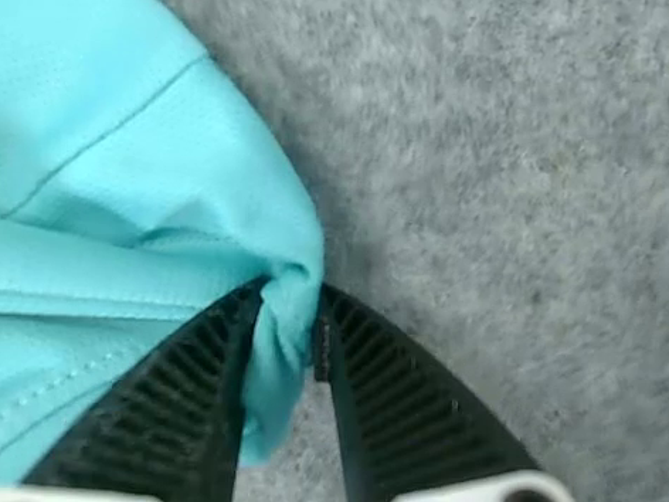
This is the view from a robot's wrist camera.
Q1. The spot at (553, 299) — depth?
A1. Approx. 13.5 cm

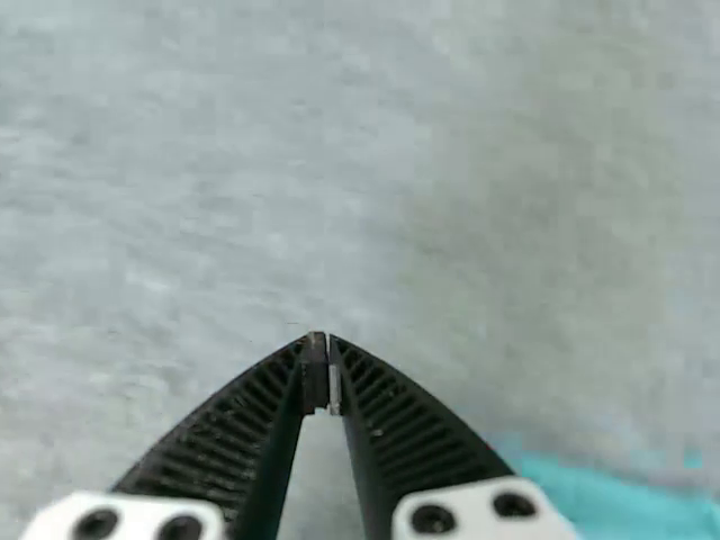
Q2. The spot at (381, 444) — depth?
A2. Approx. 8.9 cm

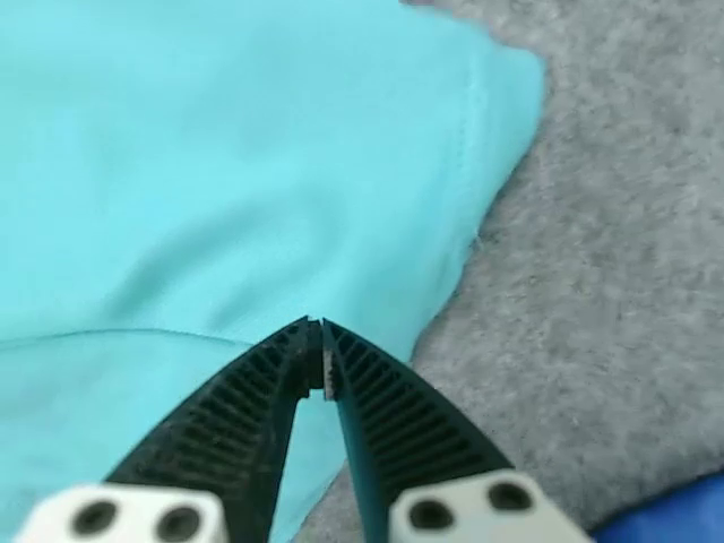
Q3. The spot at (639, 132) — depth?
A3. Approx. 17.8 cm

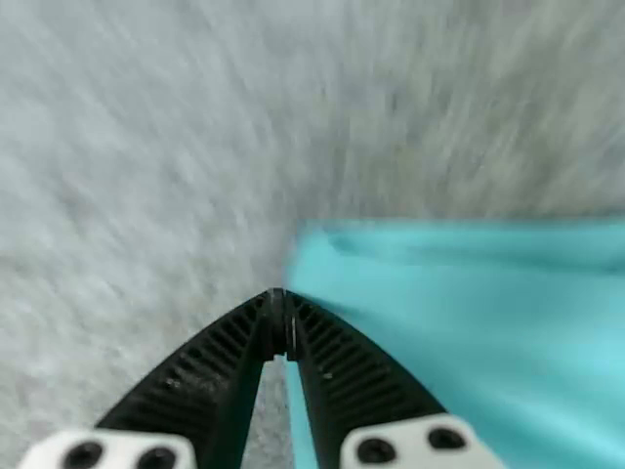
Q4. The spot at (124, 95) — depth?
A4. Approx. 12.8 cm

